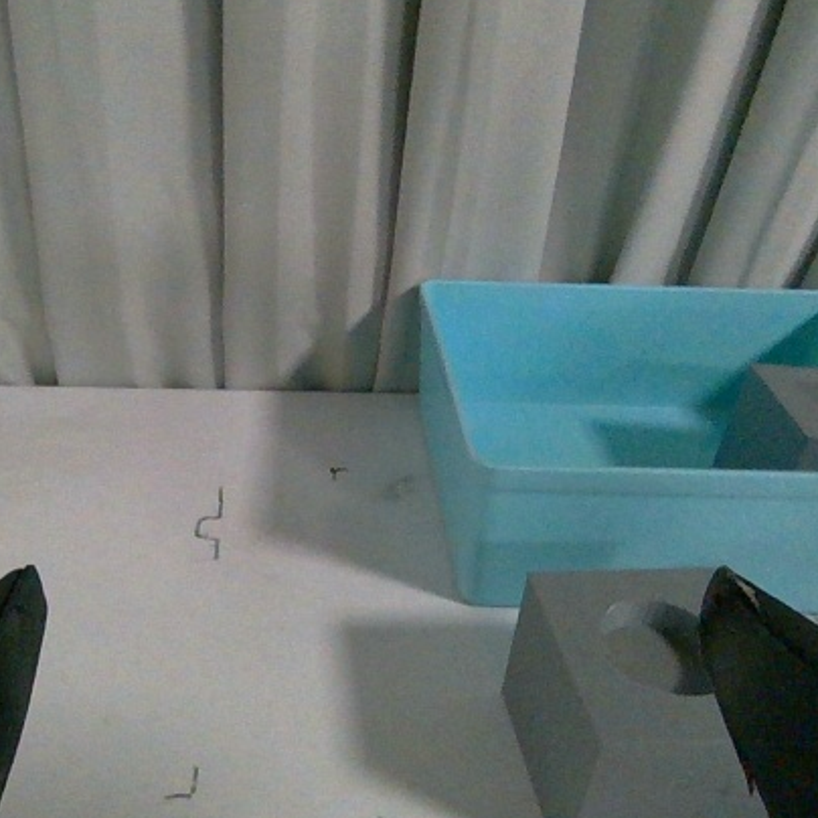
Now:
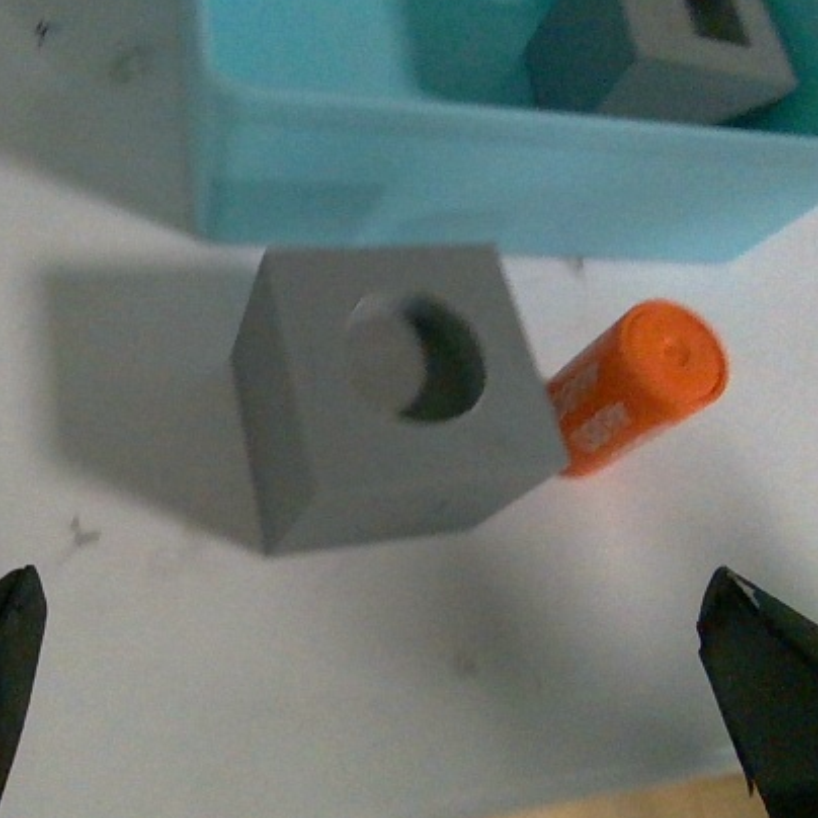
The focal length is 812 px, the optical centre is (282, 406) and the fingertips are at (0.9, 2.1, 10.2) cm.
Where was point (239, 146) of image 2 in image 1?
[498, 513]
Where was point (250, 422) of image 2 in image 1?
[527, 734]
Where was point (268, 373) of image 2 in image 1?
[540, 668]
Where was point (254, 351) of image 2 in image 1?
[524, 659]
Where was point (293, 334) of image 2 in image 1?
[561, 626]
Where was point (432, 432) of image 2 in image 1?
[700, 702]
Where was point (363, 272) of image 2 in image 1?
[612, 584]
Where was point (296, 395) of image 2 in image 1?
[571, 670]
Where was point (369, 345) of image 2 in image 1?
[625, 643]
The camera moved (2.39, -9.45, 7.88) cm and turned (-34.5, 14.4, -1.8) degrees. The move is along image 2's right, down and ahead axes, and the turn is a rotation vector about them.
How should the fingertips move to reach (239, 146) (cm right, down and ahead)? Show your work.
Same point in image 1: (498, 513)
Lens distortion: small
Corrected for the turn = (498, 513) rotated by (34.5, -14.4, 1.8) degrees = (299, -1)
Shift in y = -1 − 146 = -147 px
Pixels from centre = -1 − 406 = -407 px
Depth = (focal length × move down − pixels from centre × move ahead) ÷ shift = (812 × (-9.45) − (-407) × 7.88) ÷ (-147) = (-7673.4 − (-3207.16)) ÷ (-147) = -4466.24 ÷ (-147) = 30.4 cm
Right of the camera = (x − centre x) × depth ÷ focal length = (239 − 282) × 30.4 ÷ 812 = -1.6 cm
Down from the camera = (y − centre y) × depth ÷ focal length = (146 − 406) × 30.4 ÷ 812 = -9.7 cm
From the fingertips = (right, down, depth) − fingertips = (-1.6, -9.7, 30.4) − (0.9, 2.1, 10.2) = (-2.5, -11.8, 20.2) cm
If I closed now, would that point be between the fingertips? no
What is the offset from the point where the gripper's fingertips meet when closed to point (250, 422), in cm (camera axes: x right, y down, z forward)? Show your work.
Same point in image 1: (527, 734)
Lens distortion: small
Corrected for the turn = (527, 734) rotated by (34.5, -14.4, 1.8) degrees = (302, 225)
Shift in y = 225 − 422 = -197 px
Pixels from centre = 225 − 406 = -181 px
Depth = (focal length × move down − pixels from centre × move ahead) ÷ shift = (812 × (-9.45) − (-181) × 7.88) ÷ (-197) = (-7673.4 − (-1426.28)) ÷ (-197) = -6247.12 ÷ (-197) = 31.7 cm
Right of the camera = (x − centre x) × depth ÷ focal length = (250 − 282) × 31.7 ÷ 812 = -1.2 cm
Down from the camera = (y − centre y) × depth ÷ focal length = (422 − 406) × 31.7 ÷ 812 = 0.6 cm
From the fingertips = (right, down, depth) − fingertips = (-1.2, 0.6, 31.7) − (0.9, 2.1, 10.2) = (-2.1, -1.5, 21.5) cm
If I closed now, would that point be between the fingertips? no
